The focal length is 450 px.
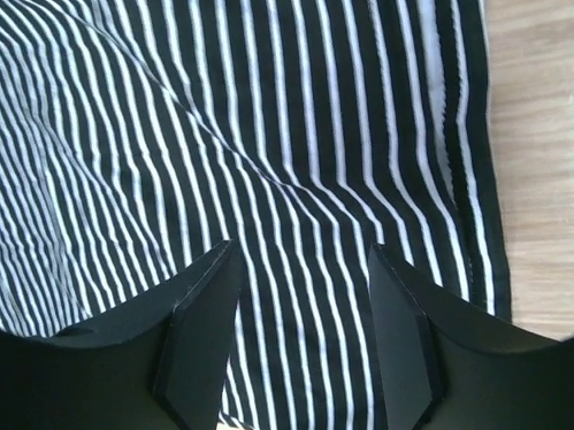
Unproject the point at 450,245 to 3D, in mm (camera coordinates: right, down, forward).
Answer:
(64, 12, 173)

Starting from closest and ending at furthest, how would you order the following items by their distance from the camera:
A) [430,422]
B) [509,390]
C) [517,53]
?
[509,390] → [430,422] → [517,53]

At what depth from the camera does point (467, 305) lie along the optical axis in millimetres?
92

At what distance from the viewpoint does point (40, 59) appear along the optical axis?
0.761 ft

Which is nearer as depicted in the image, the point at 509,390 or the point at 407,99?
the point at 509,390

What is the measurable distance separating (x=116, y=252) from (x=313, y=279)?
11.9 cm

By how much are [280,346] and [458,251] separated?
0.342ft

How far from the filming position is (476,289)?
0.175 meters

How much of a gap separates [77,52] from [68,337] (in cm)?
19.1

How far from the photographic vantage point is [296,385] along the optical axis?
0.768 ft

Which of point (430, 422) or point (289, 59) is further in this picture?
point (289, 59)

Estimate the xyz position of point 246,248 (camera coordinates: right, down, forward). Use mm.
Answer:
(-19, 16, 217)

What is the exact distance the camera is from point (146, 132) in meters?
0.218

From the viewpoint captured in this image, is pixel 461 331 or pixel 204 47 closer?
pixel 461 331

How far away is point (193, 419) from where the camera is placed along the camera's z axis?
0.317ft

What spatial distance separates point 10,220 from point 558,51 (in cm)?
30.7

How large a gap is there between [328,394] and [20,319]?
0.229 metres

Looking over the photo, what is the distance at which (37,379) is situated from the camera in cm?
4.8

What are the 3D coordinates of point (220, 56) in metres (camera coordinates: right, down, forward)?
(-0.028, -0.066, 0.188)

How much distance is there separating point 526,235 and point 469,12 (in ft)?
0.266

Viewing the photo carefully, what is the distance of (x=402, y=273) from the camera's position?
0.373 ft

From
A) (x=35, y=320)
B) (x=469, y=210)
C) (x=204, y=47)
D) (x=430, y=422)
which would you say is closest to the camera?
(x=430, y=422)

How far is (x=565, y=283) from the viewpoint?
0.160 metres
